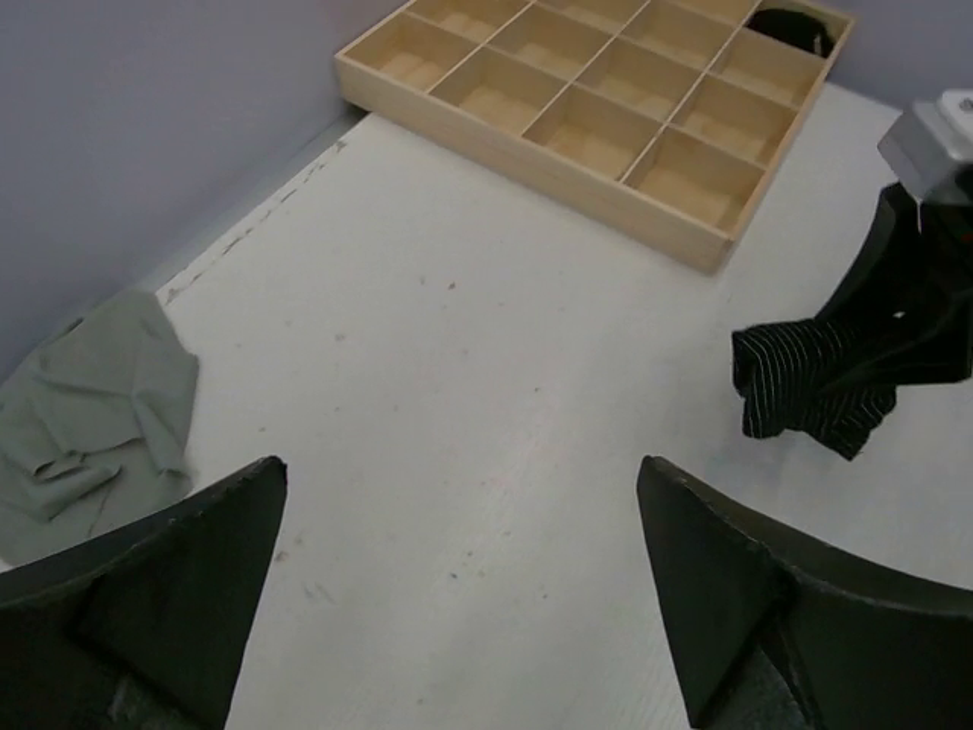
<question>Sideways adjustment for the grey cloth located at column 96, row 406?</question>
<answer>11.4 in to the left, approximately.</answer>
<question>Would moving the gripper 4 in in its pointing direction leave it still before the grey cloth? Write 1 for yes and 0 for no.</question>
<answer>1</answer>
